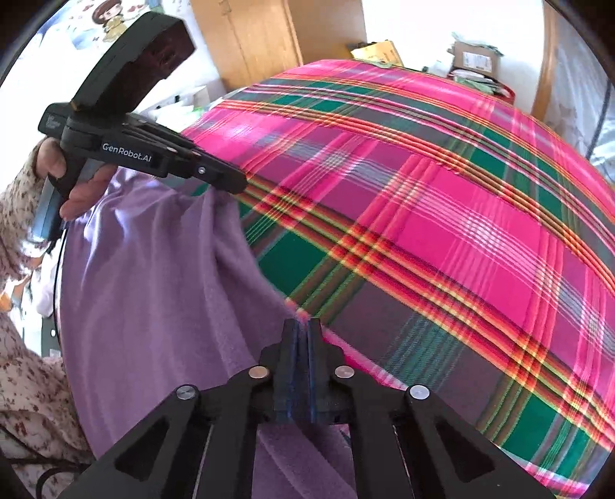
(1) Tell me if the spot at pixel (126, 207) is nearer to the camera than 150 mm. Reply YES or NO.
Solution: NO
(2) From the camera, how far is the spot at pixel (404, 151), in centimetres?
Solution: 18.7 cm
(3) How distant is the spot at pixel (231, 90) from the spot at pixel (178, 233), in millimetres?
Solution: 1606 mm
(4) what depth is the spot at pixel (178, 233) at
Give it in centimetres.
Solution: 18.0 cm
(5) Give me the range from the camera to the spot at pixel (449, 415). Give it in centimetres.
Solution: 5.2 cm
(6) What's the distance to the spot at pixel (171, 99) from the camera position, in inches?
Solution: 42.3 in
